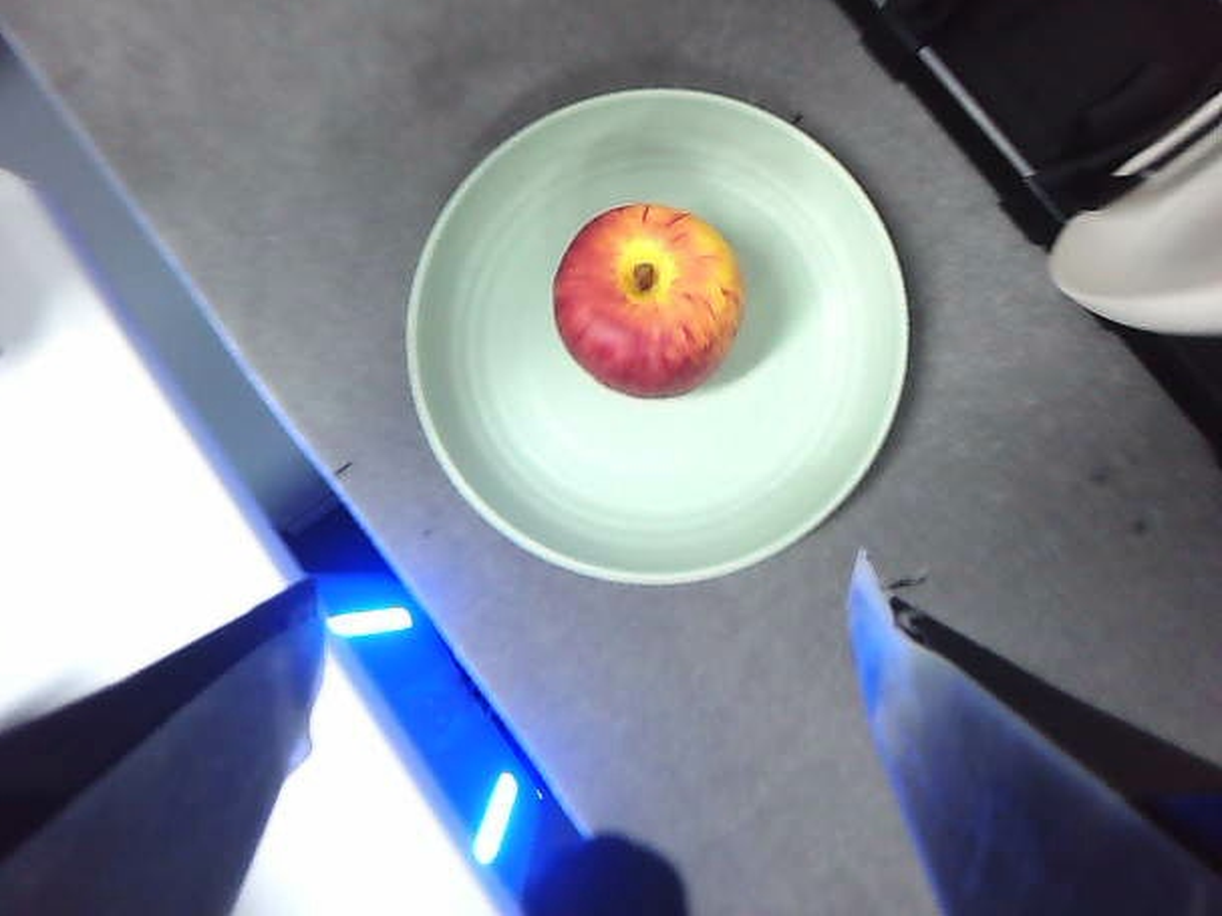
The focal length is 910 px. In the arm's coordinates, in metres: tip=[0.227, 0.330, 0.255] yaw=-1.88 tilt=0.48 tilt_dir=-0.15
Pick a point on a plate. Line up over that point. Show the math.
Plate: pixel (621, 488)
Where the gripper would land: (637, 552)
Error right in the picture ≈ -0.007 m
Error up in the picture ≈ 0.027 m
Picture right, in the arm's axes = (cos(yaw), sin(yaw)) = (cos(-1.88), sin(-1.88)) = (-0.304, -0.953)
Picture up, in the arm's axes = (-sin(yaw), cos(yaw)) = (0.953, -0.304)
Move = error right · picture right + error up · picture up = -0.007 · (-0.304, -0.953) + 0.027 · (0.953, -0.304) = (0.028, -0.002) m
New position = tip + move = (0.227, 0.330) + (0.028, -0.002) = (0.255, 0.328) m
Length of the move = √(0.028² + (-0.002)²) = 0.028 m
Lined up already (within 0.02 m)? 0.028 ≥ 0.02, so no
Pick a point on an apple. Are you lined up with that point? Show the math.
Apple: pixel (647, 290)
Where the gripper would land: (637, 552)
Error right in the picture ≈ 0.005 m
Error up in the picture ≈ 0.093 m
Picture right, in the arm's axes = (cos(yaw), sin(yaw)) = (cos(-1.88), sin(-1.88)) = (-0.304, -0.953)
Picture up, in the arm's axes = (-sin(yaw), cos(yaw)) = (0.953, -0.304)
Move = error right · picture right + error up · picture up = 0.005 · (-0.304, -0.953) + 0.093 · (0.953, -0.304) = (0.087, -0.033) m
New position = tip + move = (0.227, 0.330) + (0.087, -0.033) = (0.314, 0.297) m
Length of the move = √(0.087² + (-0.033)²) = 0.093 m
Lined up (within 0.02 m)? 0.093 ≥ 0.02, so no
